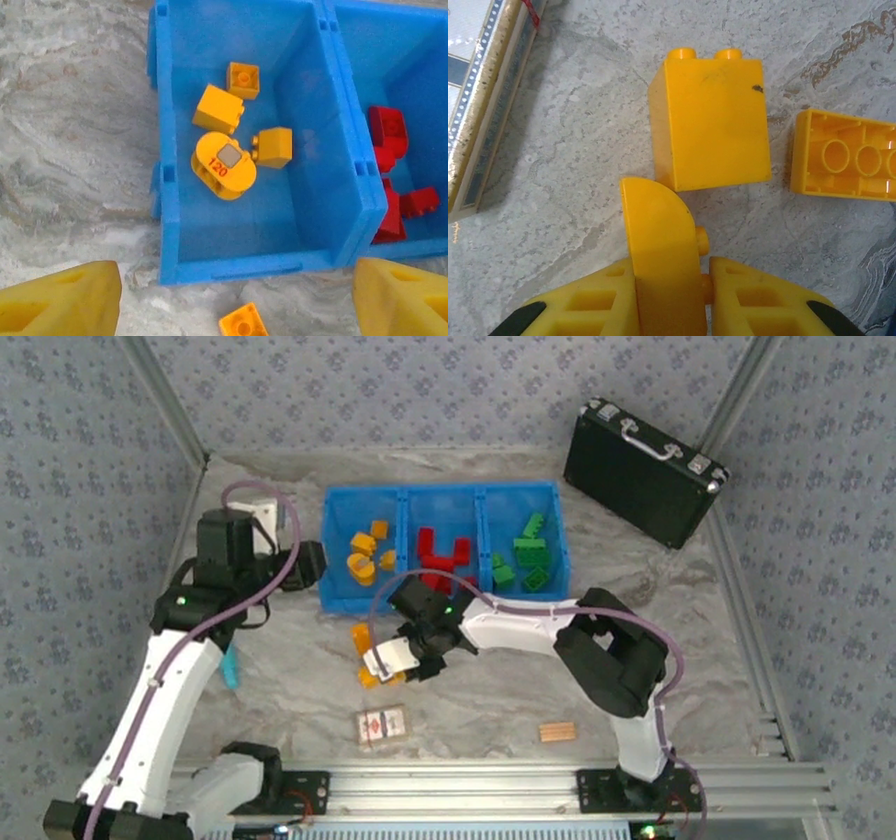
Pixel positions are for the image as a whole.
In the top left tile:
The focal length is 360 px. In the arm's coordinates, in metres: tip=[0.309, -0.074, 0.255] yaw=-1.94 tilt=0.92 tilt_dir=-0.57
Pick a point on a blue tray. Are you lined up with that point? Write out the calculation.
Blue tray: pixel (253, 267)
Going straight down, the gripper lands at: (164, 305)
Offset right in the image: about 0.062 m
Offset up in the image: about 0.027 m
Image right, in the arm's axes = (cos(yaw), sin(yaw)) = (cos(-1.94), sin(-1.94)) = (-0.361, -0.933)
Image up, in the arm's axes = (-sin(yaw), cos(yaw)) = (0.933, -0.361)
Move = offset right * image right + offset up * image up = 0.062 * (-0.361, -0.933) + 0.027 * (0.933, -0.361) = (0.003, -0.068) m
New position = tip + move = (0.309, -0.074) + (0.003, -0.068) = (0.312, -0.142) m
Length of the move = sqrt(0.003^2 + (-0.068)^2) = 0.068 m
Lined up (within 0.02 m)? 0.068 >= 0.02, so no
